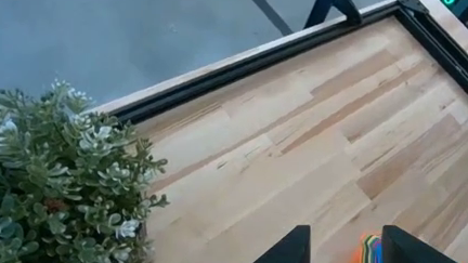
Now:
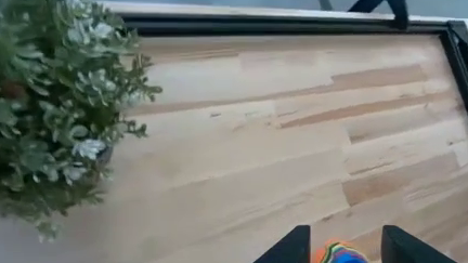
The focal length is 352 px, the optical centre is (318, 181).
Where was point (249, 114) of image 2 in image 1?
[250, 153]
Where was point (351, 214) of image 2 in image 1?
[376, 206]
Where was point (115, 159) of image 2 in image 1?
[150, 232]
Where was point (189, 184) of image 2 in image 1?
[220, 234]
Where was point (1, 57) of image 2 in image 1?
[39, 183]
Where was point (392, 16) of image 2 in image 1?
[344, 17]
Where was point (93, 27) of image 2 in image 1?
[96, 132]
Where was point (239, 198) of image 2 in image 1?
[269, 229]
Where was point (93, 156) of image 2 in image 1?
[132, 234]
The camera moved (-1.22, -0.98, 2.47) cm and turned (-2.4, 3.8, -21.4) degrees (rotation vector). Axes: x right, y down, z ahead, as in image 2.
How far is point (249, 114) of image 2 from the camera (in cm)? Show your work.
Match in image 1: (250, 153)
Lens distortion: small
Without the rotation = (250, 153) rotated by (2.4, -3.8, 21.4) degrees = (244, 110)
Disparity in x = 244 − 249 = -5 px, too small to triangulate
Depth ≈ 46.7 cm
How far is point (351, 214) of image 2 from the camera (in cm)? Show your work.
Match in image 1: (376, 206)
Lens distortion: small
Without the rotation = (376, 206) rotated by (2.4, -3.8, 21.4) degrees = (342, 206)
Disparity in x = 342 − 351 = -9 px, too small to triangulate
Depth ≈ 52.0 cm
